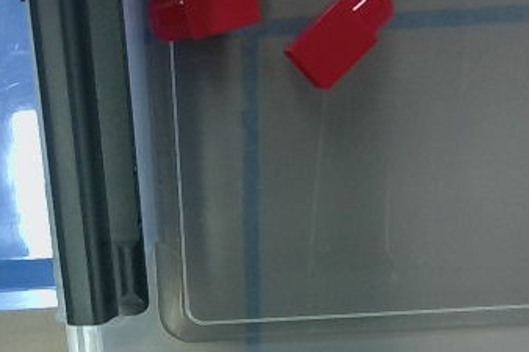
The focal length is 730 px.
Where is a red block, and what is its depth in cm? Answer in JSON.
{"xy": [341, 35], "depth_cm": 38.2}
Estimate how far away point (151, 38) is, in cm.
40.5
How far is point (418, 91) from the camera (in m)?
0.426
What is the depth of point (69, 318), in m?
0.285
